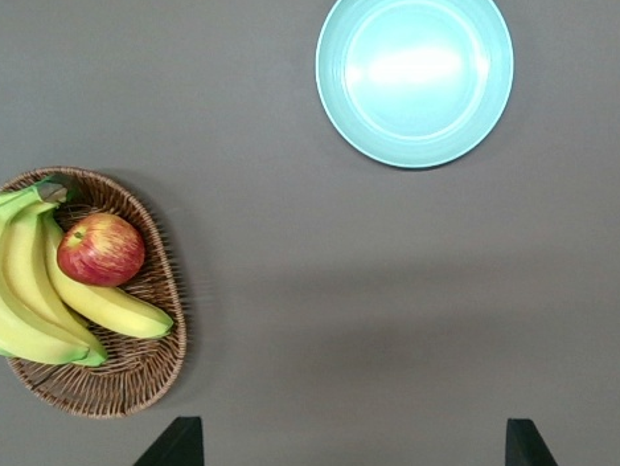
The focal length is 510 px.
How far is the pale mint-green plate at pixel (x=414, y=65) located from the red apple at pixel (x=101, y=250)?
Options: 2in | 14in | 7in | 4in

14in

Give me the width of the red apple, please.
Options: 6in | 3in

3in

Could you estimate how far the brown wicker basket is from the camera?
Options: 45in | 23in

23in

